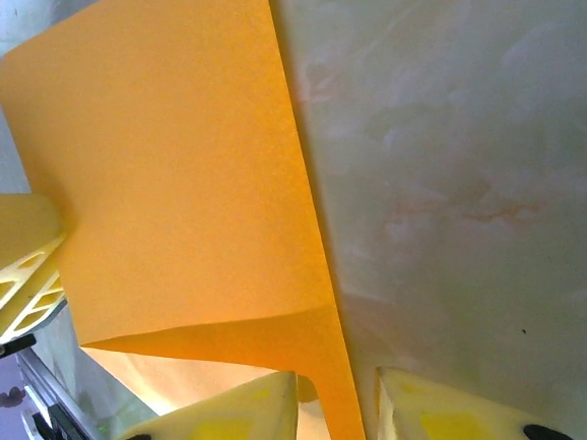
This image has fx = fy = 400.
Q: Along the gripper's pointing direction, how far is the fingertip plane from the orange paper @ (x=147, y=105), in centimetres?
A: 6.6 cm
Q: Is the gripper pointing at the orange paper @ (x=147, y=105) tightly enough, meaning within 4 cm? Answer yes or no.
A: No
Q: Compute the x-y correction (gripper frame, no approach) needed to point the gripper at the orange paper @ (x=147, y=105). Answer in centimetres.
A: Left: 6.1 cm / up: 5.6 cm
